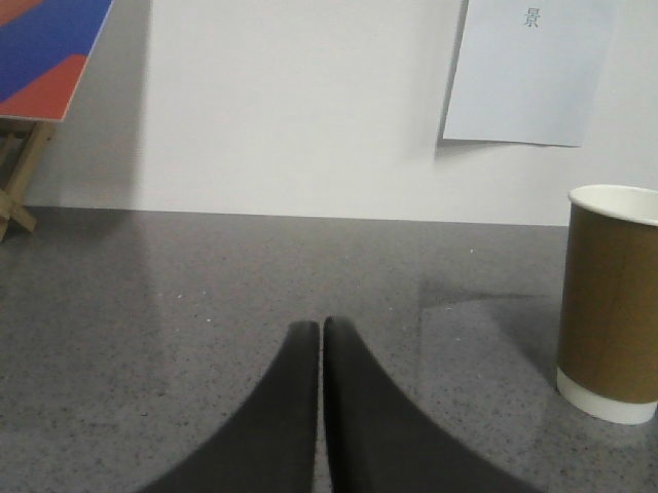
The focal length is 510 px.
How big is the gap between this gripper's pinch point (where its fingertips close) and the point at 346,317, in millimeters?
307

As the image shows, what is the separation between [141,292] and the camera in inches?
17.65

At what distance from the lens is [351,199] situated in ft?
2.321

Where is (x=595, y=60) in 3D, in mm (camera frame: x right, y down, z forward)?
(355, -212, 662)

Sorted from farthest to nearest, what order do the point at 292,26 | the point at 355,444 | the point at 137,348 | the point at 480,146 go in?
the point at 480,146 > the point at 292,26 > the point at 137,348 > the point at 355,444

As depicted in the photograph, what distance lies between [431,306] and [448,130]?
0.292 metres

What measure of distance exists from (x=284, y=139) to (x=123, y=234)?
236mm

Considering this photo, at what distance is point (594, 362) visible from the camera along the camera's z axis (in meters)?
0.313

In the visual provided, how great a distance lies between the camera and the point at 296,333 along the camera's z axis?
0.109 metres

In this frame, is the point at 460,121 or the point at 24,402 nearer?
the point at 24,402

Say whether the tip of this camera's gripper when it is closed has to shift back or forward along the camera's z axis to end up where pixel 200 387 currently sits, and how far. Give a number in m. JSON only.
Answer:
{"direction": "forward", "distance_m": 0.202}

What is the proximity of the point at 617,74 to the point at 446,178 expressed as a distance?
254mm

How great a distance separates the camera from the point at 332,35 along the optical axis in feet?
2.106

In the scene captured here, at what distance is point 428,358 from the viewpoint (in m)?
0.371

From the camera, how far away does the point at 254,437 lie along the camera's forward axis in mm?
71

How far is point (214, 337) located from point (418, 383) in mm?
152

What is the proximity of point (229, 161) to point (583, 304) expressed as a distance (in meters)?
0.484

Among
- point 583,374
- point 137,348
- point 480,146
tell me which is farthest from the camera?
point 480,146

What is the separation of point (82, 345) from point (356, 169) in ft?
1.407

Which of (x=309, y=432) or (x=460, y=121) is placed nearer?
(x=309, y=432)

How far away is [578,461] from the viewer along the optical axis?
0.282 meters

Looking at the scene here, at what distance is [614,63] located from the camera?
66.8 centimetres

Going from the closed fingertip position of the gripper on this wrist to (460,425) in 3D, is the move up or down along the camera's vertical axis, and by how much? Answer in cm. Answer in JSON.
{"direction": "down", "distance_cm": 9.0}

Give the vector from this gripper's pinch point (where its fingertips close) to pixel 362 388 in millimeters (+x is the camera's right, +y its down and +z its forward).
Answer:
(7, -3, -36)

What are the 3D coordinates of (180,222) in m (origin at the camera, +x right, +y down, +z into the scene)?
(-0.178, -0.002, 0.644)

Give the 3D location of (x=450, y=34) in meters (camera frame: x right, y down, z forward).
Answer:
(0.164, -0.240, 0.646)

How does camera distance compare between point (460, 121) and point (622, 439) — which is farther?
point (460, 121)
